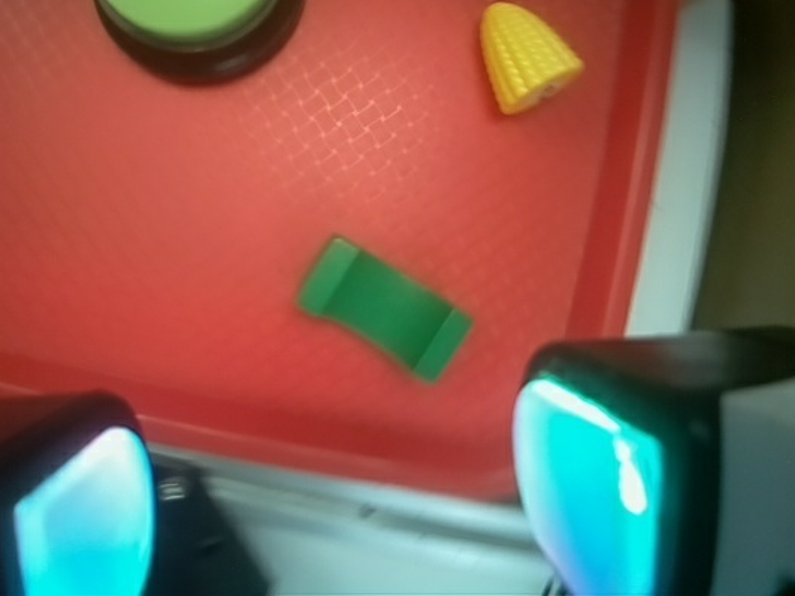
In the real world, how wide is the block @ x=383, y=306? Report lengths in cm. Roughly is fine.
3 centimeters
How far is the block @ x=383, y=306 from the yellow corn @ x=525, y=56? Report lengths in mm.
111 millimeters
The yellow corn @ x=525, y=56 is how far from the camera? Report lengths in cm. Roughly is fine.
18 centimeters
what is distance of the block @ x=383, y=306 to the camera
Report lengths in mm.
197 millimeters
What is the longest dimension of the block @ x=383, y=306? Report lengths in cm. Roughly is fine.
6 centimeters
